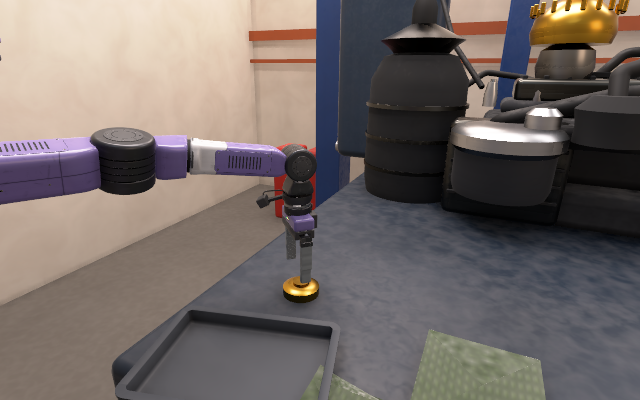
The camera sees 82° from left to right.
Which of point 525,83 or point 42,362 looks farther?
point 42,362

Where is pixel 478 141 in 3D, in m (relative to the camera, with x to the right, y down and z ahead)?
(0.491, -0.181, 1.133)

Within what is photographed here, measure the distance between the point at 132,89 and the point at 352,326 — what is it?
2809mm

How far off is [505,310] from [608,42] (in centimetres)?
108.5

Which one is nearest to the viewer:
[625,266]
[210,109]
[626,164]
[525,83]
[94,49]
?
[625,266]

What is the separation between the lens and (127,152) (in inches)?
24.09

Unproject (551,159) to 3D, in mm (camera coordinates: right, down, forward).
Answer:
(711, -124, 1123)

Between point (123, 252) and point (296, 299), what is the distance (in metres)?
2.550

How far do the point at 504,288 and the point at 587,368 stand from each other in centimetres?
26.8

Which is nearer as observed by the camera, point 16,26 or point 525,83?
point 525,83

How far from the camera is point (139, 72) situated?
288.8cm

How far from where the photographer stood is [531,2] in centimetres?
250.7

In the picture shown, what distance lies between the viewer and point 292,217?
825 millimetres

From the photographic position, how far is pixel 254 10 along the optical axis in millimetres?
4009

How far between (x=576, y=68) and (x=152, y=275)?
8.753 ft

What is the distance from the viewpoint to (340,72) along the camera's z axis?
242.0 centimetres

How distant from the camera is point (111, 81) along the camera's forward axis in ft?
8.823

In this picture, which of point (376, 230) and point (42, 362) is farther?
point (42, 362)

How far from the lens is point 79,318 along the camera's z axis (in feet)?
7.033

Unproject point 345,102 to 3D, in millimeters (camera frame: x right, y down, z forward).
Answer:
(171, -654, 2454)

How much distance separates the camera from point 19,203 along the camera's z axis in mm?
2265

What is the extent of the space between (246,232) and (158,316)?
1.229m

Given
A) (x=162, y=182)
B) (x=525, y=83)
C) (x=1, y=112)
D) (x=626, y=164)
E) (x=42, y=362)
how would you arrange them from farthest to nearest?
(x=162, y=182), (x=1, y=112), (x=42, y=362), (x=525, y=83), (x=626, y=164)
